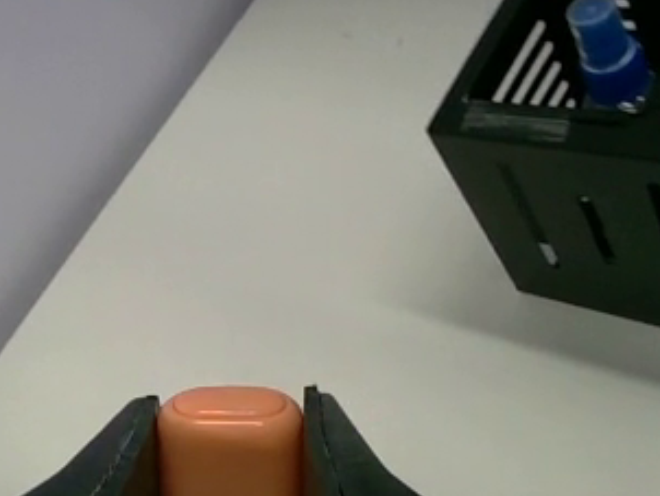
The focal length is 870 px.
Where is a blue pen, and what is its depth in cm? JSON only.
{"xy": [617, 71], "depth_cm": 32.0}
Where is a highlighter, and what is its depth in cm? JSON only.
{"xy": [228, 440], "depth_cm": 13.8}
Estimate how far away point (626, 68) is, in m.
0.319
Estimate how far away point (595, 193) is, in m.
0.328
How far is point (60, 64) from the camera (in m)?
0.656
